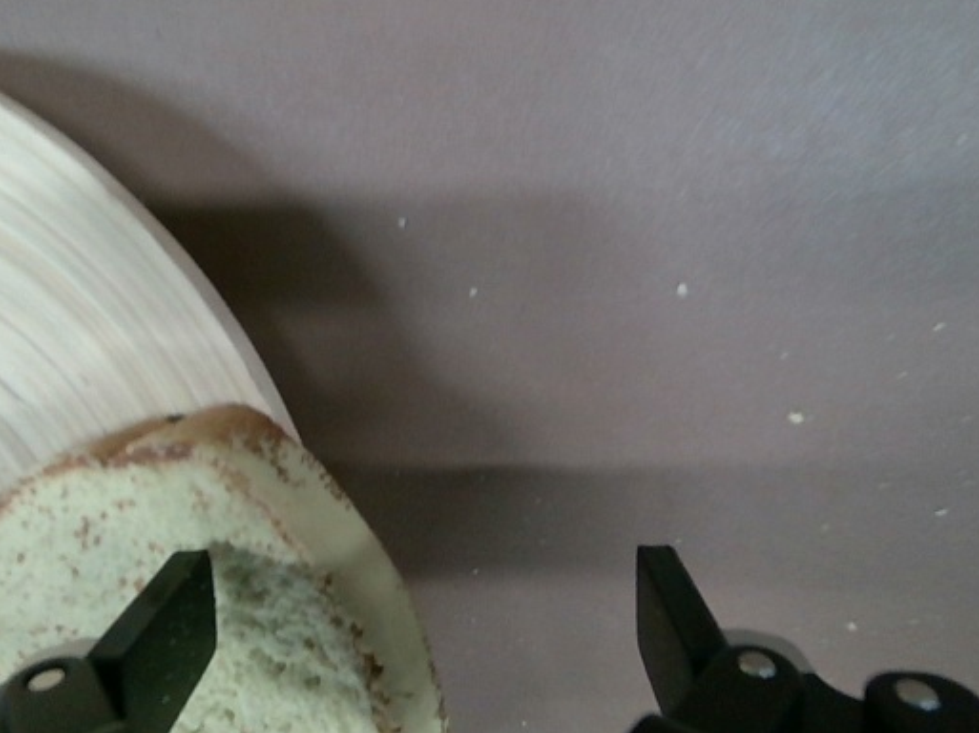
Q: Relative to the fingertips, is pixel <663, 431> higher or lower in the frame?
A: In the frame, pixel <663, 431> appears higher than the fingertips.
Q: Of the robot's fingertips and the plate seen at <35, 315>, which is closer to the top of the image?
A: The plate seen at <35, 315> is closer to the top edge than the robot's fingertips.
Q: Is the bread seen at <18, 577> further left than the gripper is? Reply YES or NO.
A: YES
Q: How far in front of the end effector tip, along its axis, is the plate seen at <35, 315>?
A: Approx. 3.2 centimeters.
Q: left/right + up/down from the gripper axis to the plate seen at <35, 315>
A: Shift 10.2 centimeters to the left and 5.1 centimeters up.
